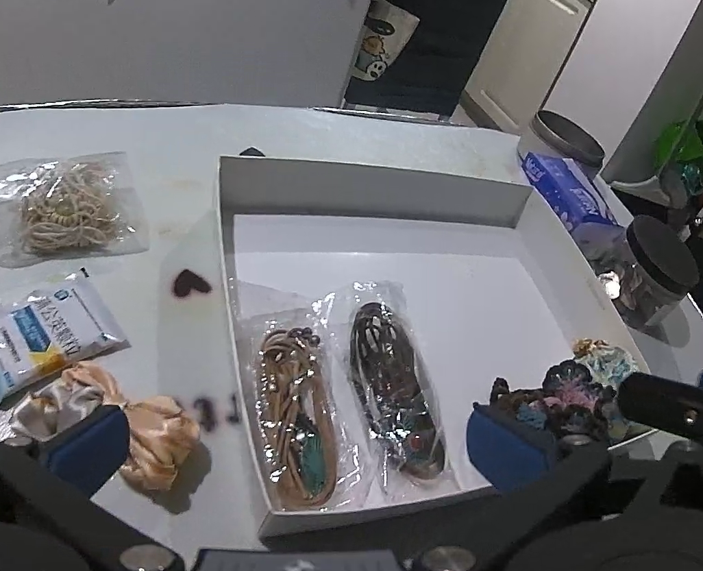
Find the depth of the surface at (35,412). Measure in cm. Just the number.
22.2
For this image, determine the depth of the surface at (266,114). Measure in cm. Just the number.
52.2
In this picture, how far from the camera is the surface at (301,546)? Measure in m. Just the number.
0.252
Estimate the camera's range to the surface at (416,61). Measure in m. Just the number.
1.283
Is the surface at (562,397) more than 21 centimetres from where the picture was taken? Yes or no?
Yes.
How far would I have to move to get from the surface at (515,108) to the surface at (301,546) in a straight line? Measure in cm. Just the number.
222.5
